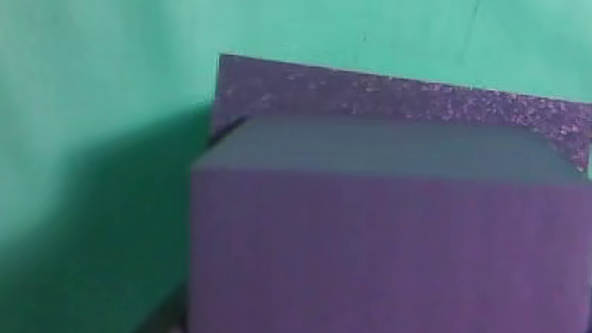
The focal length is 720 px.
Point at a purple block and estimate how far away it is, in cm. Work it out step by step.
Position in the image: (391, 271)
Opposite edges: (190, 315), (588, 323)
Size in pixels = √((588 - 190)² + (323 - 315)²) = 398 px
Real size ≈ 5.3 cm
Distance from the camera = focal length × real size / size in pixels = 720 × 5.3 / 398 = 9.6 cm
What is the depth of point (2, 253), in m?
0.239
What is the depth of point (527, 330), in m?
0.097
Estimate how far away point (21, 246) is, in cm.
23.8
